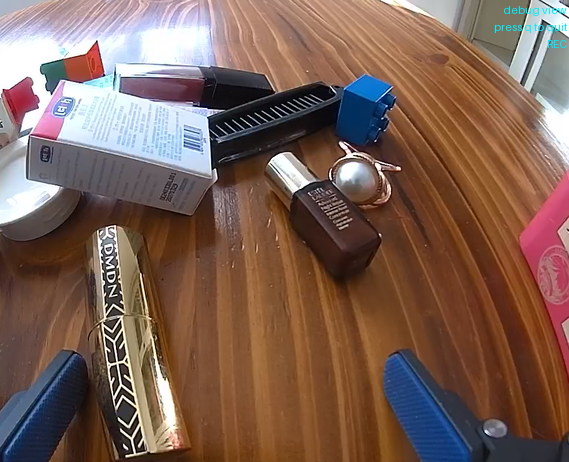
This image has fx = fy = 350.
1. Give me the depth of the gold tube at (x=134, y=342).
about 91 mm
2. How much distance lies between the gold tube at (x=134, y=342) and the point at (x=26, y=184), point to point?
about 101 mm
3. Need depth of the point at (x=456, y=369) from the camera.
about 119 mm
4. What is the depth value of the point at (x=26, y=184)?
about 129 mm
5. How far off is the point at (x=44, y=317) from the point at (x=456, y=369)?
about 163 mm
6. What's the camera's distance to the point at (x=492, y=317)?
about 135 mm
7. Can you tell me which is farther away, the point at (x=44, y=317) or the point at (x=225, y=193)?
the point at (x=225, y=193)
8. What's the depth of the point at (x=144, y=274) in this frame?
about 113 mm
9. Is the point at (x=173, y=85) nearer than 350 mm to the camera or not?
yes
